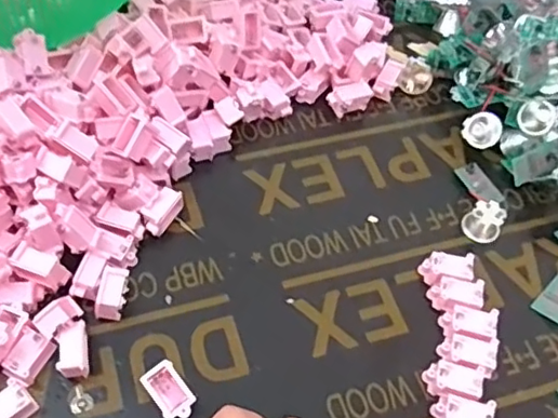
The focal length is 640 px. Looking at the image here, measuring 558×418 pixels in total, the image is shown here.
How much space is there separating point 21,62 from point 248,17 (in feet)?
0.52

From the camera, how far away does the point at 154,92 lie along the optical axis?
0.40 meters

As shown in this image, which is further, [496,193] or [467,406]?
[496,193]

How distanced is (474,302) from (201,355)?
6.22 inches

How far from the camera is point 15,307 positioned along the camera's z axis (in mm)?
336

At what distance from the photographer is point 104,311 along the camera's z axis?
345 millimetres

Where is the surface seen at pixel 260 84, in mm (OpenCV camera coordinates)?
(-13, -86, 443)

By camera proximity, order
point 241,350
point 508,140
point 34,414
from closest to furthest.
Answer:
point 34,414, point 241,350, point 508,140

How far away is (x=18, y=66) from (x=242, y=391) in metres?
0.23

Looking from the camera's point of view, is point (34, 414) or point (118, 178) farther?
point (118, 178)

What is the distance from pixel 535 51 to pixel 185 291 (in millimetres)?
264

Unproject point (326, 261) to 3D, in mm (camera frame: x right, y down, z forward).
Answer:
(28, 32, 391)

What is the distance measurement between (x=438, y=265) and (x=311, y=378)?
4.02 inches

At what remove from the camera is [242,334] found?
0.36 m

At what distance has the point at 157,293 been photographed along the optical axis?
1.201 ft

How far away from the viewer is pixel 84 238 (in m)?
0.35

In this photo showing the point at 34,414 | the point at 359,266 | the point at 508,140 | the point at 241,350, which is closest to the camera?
the point at 34,414

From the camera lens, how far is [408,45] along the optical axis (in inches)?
20.03

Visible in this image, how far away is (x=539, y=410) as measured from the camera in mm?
352

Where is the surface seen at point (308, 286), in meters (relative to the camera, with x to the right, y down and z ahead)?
(0.018, 0.047, 0.382)

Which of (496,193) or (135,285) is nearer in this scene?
(135,285)

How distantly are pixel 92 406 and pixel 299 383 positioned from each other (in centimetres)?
11.1

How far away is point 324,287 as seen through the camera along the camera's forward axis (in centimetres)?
38.2
